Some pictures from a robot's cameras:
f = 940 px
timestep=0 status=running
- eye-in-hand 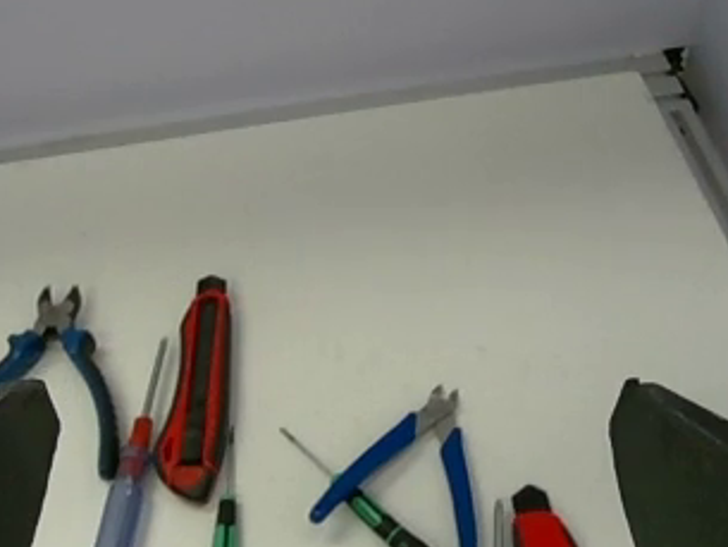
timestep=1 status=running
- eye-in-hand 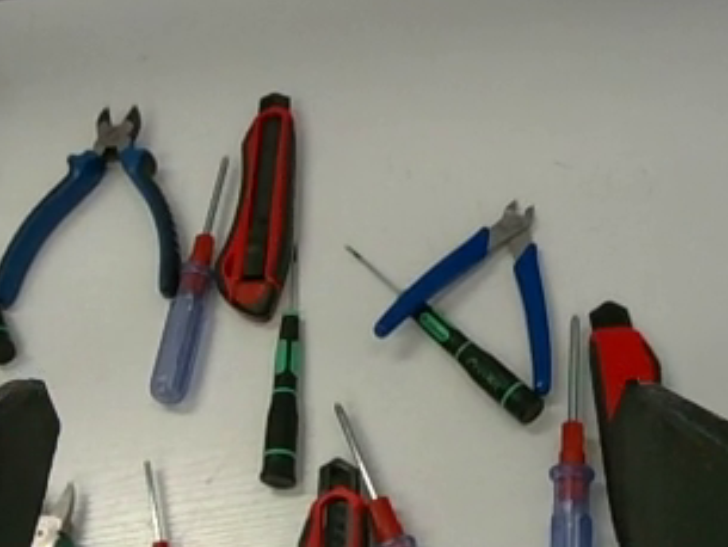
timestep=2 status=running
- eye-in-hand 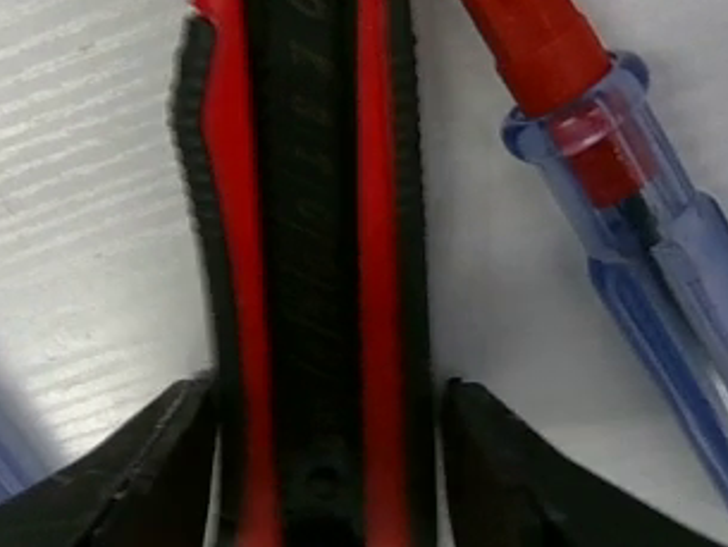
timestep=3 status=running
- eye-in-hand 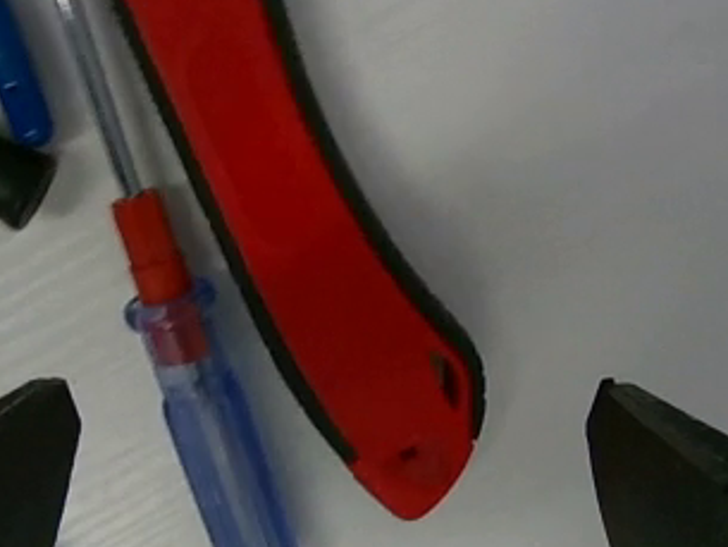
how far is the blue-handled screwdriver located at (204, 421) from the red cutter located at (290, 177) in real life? Approximately 5.8 centimetres
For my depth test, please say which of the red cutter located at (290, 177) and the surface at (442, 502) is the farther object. The surface at (442, 502)
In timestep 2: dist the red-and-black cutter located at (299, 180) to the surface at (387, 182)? Approximately 1.2 centimetres
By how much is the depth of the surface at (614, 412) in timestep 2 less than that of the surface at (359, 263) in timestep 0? 48.2 centimetres
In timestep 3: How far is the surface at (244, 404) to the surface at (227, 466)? Approximately 1.4 centimetres
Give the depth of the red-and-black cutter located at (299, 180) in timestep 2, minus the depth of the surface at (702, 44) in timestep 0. -61.4 centimetres
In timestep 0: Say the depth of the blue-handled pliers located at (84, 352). Approximately 58.0 centimetres
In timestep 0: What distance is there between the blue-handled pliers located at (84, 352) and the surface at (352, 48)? Approximately 31.3 centimetres
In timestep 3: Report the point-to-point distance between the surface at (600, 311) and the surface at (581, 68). Approximately 5.7 centimetres
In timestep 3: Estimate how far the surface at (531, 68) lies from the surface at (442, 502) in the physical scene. Approximately 10.6 centimetres
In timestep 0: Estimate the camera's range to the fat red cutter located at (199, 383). Approximately 55.8 centimetres
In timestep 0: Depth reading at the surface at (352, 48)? Approximately 72.7 centimetres
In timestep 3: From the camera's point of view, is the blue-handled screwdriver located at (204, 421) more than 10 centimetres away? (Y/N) Y
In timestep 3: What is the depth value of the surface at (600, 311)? Approximately 22.5 centimetres
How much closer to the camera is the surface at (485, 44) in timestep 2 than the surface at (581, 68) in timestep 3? 8.9 centimetres
